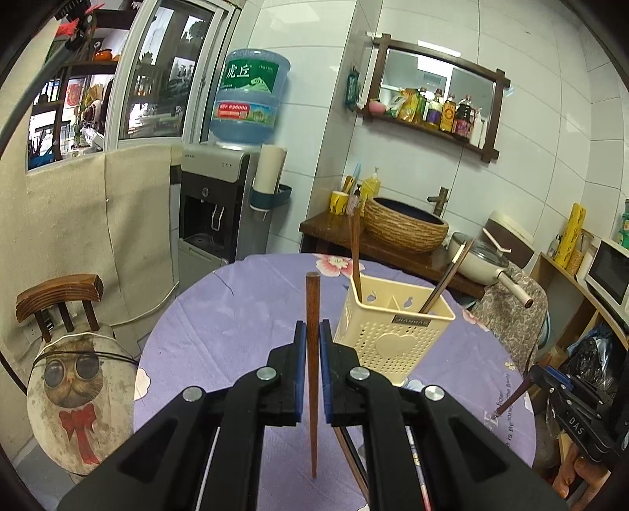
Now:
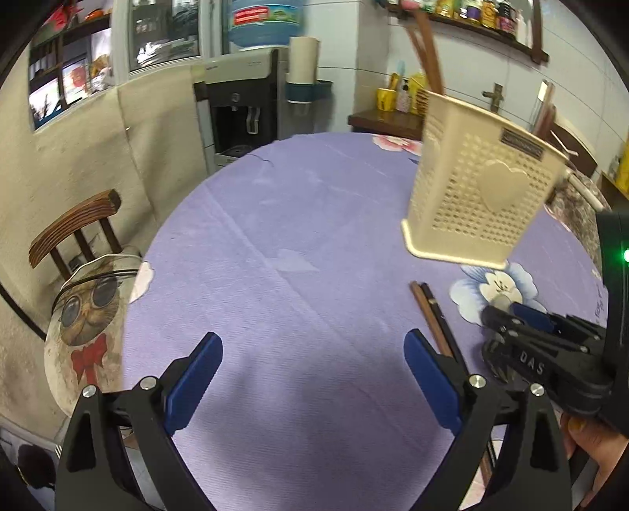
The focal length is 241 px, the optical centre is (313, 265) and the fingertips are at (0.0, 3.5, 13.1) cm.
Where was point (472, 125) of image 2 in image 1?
[370, 317]
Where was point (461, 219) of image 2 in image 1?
[364, 362]
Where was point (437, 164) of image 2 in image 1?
[346, 334]
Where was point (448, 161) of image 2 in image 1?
[353, 335]
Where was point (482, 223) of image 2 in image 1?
[380, 364]
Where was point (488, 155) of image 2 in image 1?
[382, 331]
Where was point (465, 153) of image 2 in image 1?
[365, 332]
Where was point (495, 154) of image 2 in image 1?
[387, 330]
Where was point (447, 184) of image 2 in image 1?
[351, 347]
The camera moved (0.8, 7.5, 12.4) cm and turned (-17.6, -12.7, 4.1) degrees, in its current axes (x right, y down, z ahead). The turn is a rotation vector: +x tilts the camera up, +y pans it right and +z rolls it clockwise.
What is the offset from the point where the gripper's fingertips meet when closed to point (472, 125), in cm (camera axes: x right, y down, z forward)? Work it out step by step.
Match in image 1: (370, 317)
Lens distortion: too large to triangulate
Depth ≈ 12.6 cm
Right of the camera ≈ 11.7 cm
Down from the camera ≈ -10.3 cm
Offset = (right, down, depth) - fingertips = (11.7, -10.3, 12.6) - (0.0, 3.5, 13.1) = (11.7, -13.8, -0.5) cm
Between the fingers? no
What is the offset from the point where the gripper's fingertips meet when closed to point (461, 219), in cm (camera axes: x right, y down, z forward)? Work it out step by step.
Match in image 1: (364, 362)
Lens distortion: too large to triangulate
Depth ≈ 19.4 cm
Right of the camera ≈ 14.0 cm
Down from the camera ≈ -4.4 cm
Offset = (right, down, depth) - fingertips = (14.0, -4.4, 19.4) - (0.0, 3.5, 13.1) = (14.0, -7.9, 6.3) cm
Between the fingers? no
